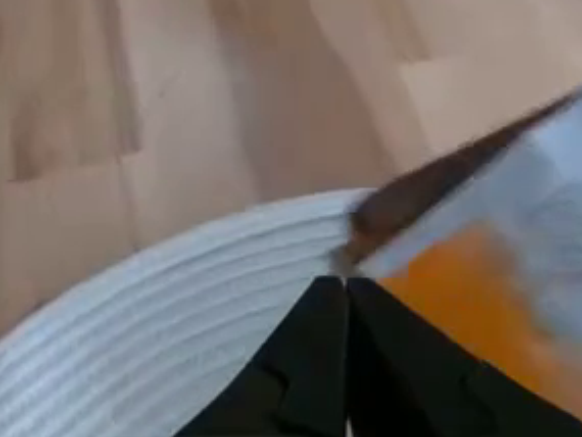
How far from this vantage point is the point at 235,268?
0.622ft

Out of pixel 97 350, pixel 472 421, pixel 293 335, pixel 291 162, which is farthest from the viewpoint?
pixel 291 162

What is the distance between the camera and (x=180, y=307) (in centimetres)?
18.6

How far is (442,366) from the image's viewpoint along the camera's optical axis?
0.073m

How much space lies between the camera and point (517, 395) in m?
0.066

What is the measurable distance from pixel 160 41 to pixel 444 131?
10.5 cm

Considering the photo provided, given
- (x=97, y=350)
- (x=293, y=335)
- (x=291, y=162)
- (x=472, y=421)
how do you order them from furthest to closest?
1. (x=291, y=162)
2. (x=97, y=350)
3. (x=293, y=335)
4. (x=472, y=421)

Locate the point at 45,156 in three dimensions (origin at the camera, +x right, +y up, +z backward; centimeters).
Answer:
(-8.0, 2.0, -21.5)

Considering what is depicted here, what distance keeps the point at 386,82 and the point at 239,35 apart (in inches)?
2.18

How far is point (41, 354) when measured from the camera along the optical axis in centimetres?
18.4

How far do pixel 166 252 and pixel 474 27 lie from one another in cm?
12.7

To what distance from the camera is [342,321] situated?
0.086 metres

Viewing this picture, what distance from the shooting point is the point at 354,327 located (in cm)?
8.7

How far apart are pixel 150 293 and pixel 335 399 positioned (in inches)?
5.11

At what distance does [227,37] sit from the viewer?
0.756ft

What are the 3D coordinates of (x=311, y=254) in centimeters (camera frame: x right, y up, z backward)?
(0.6, -1.0, -18.9)

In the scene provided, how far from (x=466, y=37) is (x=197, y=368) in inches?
5.45

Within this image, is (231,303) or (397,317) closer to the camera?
(397,317)

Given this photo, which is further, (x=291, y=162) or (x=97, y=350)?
(x=291, y=162)

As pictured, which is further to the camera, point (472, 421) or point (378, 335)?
point (378, 335)

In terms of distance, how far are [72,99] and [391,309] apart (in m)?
0.170

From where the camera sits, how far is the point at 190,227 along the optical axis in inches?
7.81

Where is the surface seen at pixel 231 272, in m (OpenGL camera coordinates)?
(-0.017, -0.015, -0.189)
